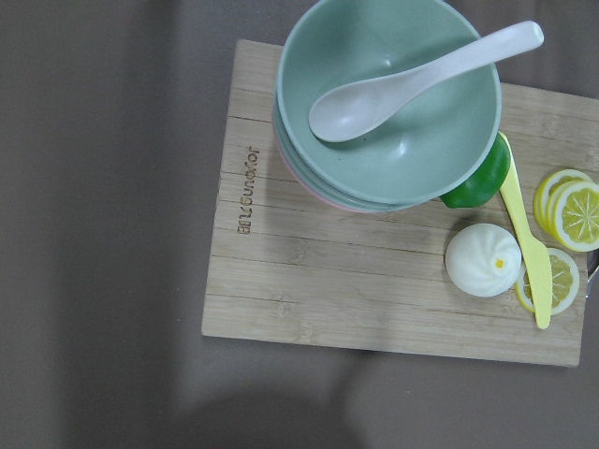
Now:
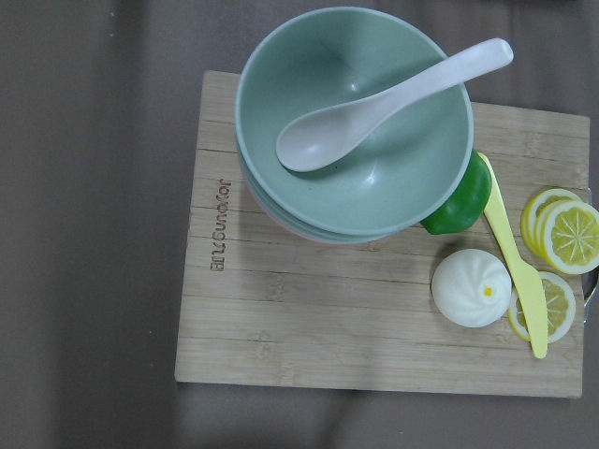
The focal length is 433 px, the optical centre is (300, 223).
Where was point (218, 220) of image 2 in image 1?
[246, 186]
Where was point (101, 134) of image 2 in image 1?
[135, 97]
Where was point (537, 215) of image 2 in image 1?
[550, 194]
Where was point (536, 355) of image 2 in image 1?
[539, 326]
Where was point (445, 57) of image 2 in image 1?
[478, 37]
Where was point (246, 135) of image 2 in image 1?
[285, 104]
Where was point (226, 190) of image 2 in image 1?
[254, 157]
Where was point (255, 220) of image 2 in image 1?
[281, 187]
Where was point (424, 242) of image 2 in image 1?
[440, 215]
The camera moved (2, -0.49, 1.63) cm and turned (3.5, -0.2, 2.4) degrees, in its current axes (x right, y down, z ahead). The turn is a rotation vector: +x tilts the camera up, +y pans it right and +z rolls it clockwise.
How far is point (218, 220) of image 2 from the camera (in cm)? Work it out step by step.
Same point in image 1: (246, 186)
Lens distortion: small
With the camera's turn undone = (246, 186) rotated by (-3.5, 0.2, -2.4) degrees = (247, 215)
Shift in x = 247 - 218 = 29 px
Pixels from centre = 247 - 300 = -53 px
Depth = (focal length * move right - pixels from centre * move ahead) / shift = (433 * 2 - (-53) * 1.63) / 29 = (866 - (-86.39)) / 29 = 952.39 / 29 = 32.8 cm
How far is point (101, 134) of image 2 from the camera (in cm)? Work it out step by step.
Same point in image 1: (135, 97)
Lens distortion: small
With the camera's turn undone = (135, 97) rotated by (-3.5, 0.2, -2.4) degrees = (135, 132)
Shift in x = 135 - 101 = 34 px
Pixels from centre = 135 - 300 = -165 px
Depth = (focal length * move right - pixels from centre * move ahead) / shift = (433 * 2 - (-165) * 1.63) / 34 = (866 - (-268.95)) / 34 = 1134.95 / 34 = 33.4 cm
